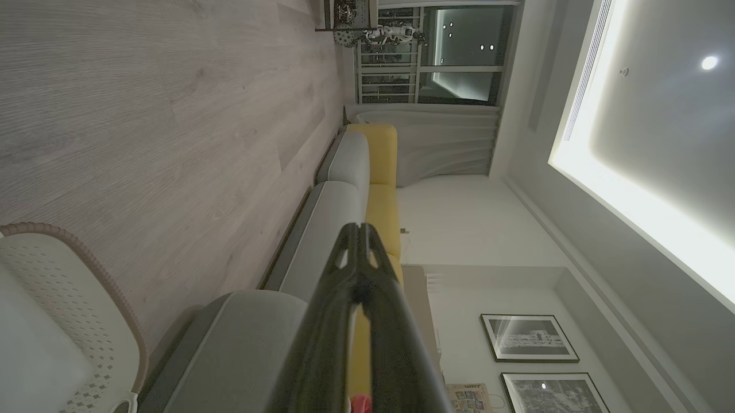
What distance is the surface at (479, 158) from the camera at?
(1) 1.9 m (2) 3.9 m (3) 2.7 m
(2) 3.9 m
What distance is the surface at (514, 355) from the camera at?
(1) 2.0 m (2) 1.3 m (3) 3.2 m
(1) 2.0 m
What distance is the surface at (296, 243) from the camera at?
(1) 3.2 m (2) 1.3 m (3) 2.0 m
(2) 1.3 m
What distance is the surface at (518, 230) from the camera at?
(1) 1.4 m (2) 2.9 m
(2) 2.9 m
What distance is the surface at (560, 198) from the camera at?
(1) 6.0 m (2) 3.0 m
(2) 3.0 m
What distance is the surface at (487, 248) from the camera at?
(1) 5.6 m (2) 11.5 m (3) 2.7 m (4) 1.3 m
(3) 2.7 m
